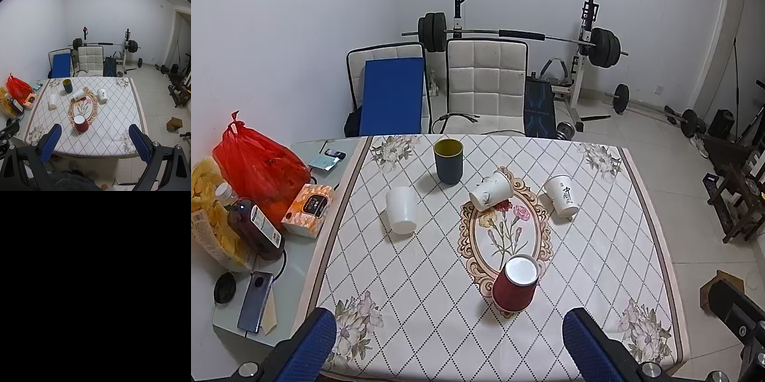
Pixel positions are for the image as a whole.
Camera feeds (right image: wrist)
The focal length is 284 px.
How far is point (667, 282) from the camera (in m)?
0.540
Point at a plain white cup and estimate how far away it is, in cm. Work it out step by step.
Position in the image: (400, 209)
Endpoints: (400, 186), (401, 236)
Span in pixels = sqrt((401 - 400)^2 + (236 - 186)^2) = 50 px
Real span ≈ 11.7 cm
Depth = focal length * real span / span in pixels = 284 * 11.7 / 50 = 66.5 cm
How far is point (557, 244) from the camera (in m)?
0.625
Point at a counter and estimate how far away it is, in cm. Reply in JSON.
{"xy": [607, 246], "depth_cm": 61.2}
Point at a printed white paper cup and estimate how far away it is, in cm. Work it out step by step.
Position in the image: (491, 191)
Endpoints: (473, 204), (509, 179)
Span in pixels = sqrt((509 - 473)^2 + (204 - 179)^2) = 44 px
Real span ≈ 10.5 cm
Depth = focal length * real span / span in pixels = 284 * 10.5 / 44 = 67.8 cm
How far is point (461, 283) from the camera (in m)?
0.587
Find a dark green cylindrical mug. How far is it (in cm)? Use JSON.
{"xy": [448, 159], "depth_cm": 66.7}
